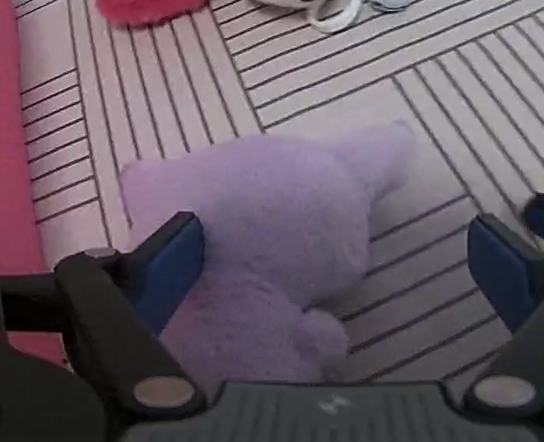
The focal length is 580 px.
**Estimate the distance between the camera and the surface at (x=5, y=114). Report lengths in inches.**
9.0in

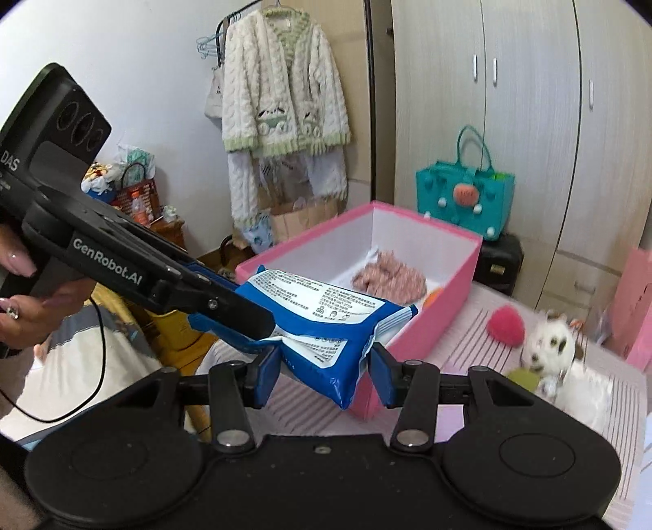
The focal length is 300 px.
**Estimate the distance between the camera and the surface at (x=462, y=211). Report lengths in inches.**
34.9in

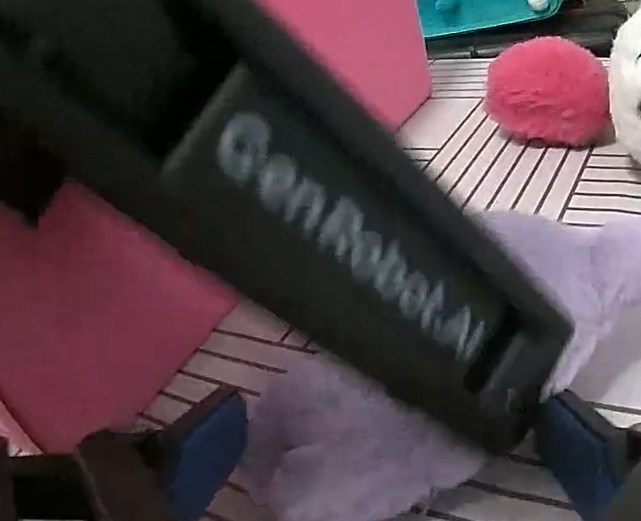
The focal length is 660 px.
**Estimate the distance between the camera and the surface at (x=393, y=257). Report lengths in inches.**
2.7in

